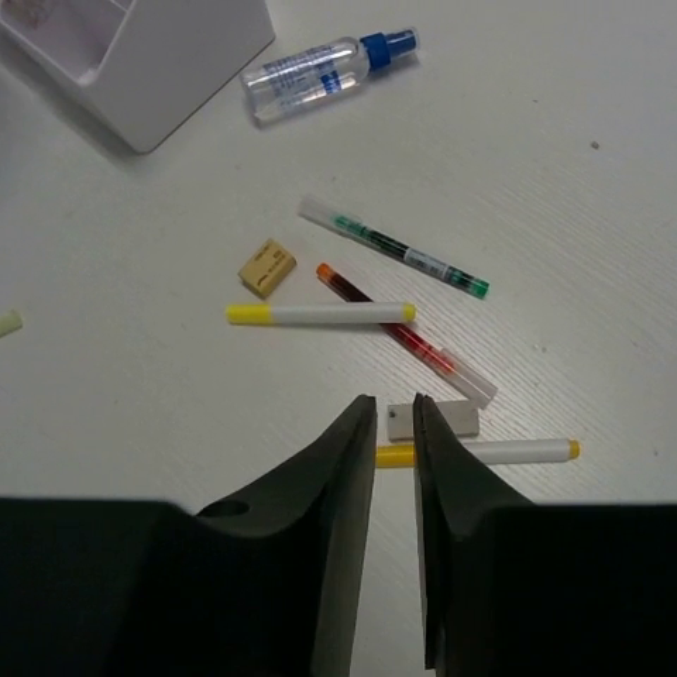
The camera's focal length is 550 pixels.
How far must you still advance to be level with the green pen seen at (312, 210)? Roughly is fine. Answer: 23 cm.
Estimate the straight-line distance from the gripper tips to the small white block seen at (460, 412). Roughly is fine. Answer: 19 cm.
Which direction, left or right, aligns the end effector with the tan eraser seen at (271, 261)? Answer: Left.
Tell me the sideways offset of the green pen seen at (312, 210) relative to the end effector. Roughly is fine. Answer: Left 7 cm.
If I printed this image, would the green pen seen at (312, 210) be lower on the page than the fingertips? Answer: No.
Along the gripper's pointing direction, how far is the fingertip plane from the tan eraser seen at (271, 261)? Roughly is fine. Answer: 19 cm.
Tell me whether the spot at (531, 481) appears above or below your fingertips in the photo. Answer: Below.
